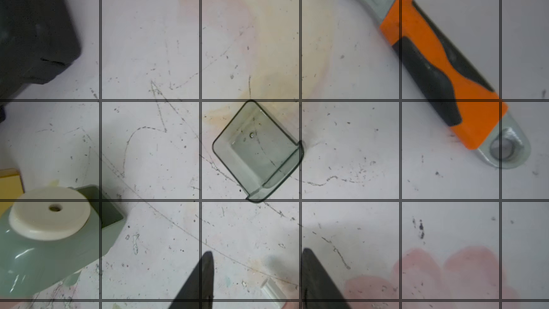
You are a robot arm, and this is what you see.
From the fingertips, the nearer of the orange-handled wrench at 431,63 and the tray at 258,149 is the tray.
